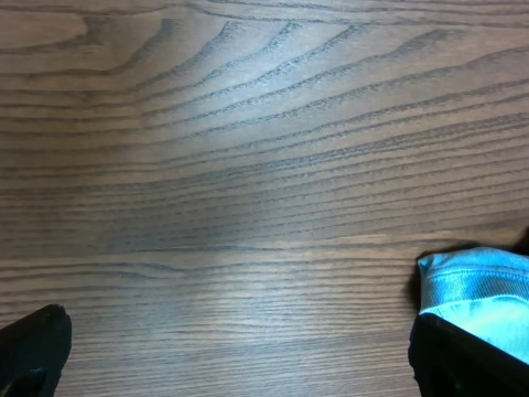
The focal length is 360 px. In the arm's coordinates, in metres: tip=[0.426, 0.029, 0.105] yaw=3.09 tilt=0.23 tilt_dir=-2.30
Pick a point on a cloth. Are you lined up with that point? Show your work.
Cloth: at (517, 298)
Where the gripper would land: (212, 204)
Error right in the picture: about 0.181 m
Error up in the picture: about -0.056 m
Picture right, in the arm's axes = (cos(yaw), sin(yaw)) = (cos(3.09), sin(3.09)) = (-0.999, 0.052)
Picture up, in the arm's axes = (-sin(yaw), cos(yaw)) = (-0.052, -0.999)
Move = error right * picture right + error up * picture up = 0.181 * (-0.999, 0.052) + (-0.056) * (-0.052, -0.999) = (-0.178, 0.065) m
Goal = tip + move = (0.426, 0.029) + (-0.178, 0.065) = (0.248, 0.094) m
Length of the move = sqrt((-0.178)^2 + 0.065^2) = 0.189 m
Lined up (within 0.02 m)? 0.189 >= 0.02, so no
